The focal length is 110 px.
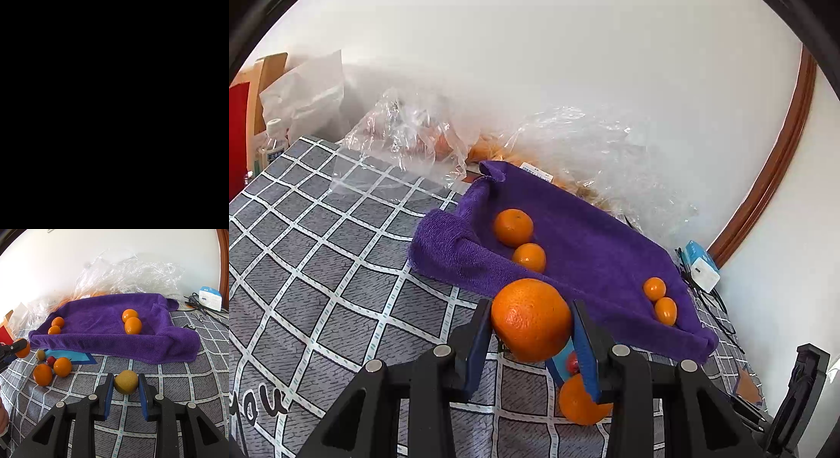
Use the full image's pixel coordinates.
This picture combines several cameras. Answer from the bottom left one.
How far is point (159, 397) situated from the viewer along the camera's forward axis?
0.070 metres

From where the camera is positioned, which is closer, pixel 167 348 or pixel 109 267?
pixel 167 348

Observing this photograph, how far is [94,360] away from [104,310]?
18.1 centimetres

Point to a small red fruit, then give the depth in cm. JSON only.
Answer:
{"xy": [50, 361], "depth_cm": 17.6}

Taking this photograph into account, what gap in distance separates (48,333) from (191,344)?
0.303m

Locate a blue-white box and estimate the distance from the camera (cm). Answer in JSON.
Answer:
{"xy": [210, 297], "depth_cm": 22.8}

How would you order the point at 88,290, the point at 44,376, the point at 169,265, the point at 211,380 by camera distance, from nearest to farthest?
the point at 211,380 → the point at 44,376 → the point at 169,265 → the point at 88,290

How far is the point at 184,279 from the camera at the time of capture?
33.8cm

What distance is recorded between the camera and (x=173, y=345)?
13.2 cm

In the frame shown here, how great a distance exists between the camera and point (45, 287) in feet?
1.569

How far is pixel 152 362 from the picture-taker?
148 millimetres

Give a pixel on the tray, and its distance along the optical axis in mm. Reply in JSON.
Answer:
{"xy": [106, 341], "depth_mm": 166}

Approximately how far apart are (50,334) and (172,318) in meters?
0.278

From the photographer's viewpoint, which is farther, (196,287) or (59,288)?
(59,288)

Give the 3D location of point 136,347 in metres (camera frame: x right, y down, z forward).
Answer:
(0.031, 0.005, 0.152)

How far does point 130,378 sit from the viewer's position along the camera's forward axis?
4.14 inches

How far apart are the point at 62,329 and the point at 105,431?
0.890 ft

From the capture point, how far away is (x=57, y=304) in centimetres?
37.9

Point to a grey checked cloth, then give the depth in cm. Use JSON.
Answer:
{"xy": [176, 387], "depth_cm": 11.2}

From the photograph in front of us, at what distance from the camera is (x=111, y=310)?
30.1 cm

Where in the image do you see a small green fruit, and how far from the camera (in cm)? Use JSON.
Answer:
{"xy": [41, 354], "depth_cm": 20.3}

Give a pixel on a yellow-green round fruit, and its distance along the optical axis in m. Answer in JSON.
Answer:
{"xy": [126, 382], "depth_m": 0.102}

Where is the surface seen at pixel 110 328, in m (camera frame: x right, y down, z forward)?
(-0.009, -0.033, 0.233)
